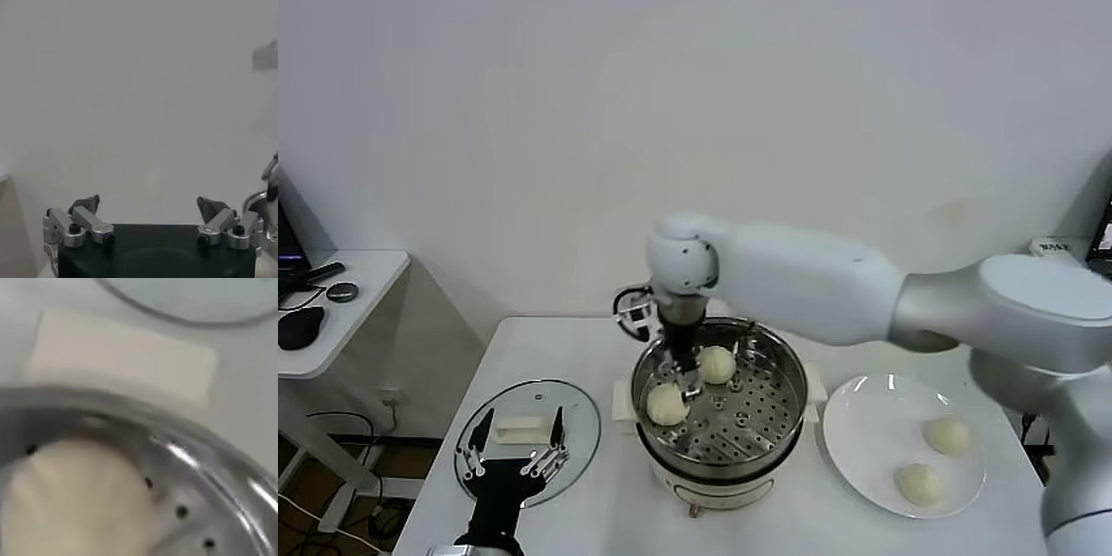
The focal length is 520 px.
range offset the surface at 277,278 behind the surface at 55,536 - 20.9 cm
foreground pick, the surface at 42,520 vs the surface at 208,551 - the surface at 42,520
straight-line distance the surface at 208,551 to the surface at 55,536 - 8.7 cm
